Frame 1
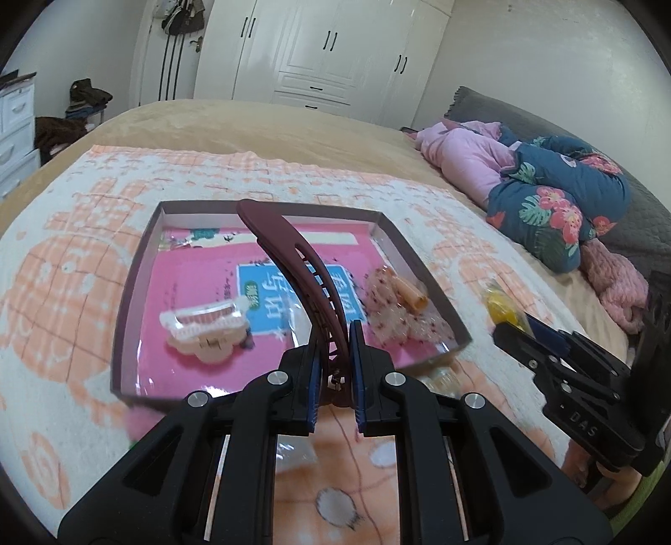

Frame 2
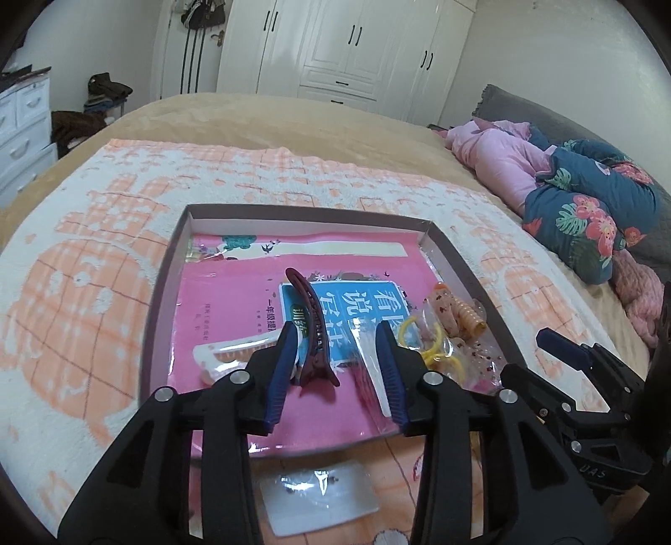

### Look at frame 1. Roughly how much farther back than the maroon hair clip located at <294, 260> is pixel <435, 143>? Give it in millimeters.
Approx. 867 mm

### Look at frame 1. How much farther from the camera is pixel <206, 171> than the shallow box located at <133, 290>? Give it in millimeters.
Approx. 235 mm

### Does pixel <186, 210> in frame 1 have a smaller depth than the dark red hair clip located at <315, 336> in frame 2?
No

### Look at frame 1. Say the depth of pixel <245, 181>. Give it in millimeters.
Approx. 413 mm

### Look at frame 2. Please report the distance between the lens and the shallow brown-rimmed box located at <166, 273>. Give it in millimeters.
Approx. 175 mm

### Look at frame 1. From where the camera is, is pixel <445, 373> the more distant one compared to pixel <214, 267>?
No

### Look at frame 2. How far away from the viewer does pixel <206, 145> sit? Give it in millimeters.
Approx. 454 mm

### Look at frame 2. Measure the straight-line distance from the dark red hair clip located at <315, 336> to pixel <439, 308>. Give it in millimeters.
Approx. 114 mm

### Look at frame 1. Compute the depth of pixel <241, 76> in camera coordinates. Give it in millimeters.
Approx. 1832 mm

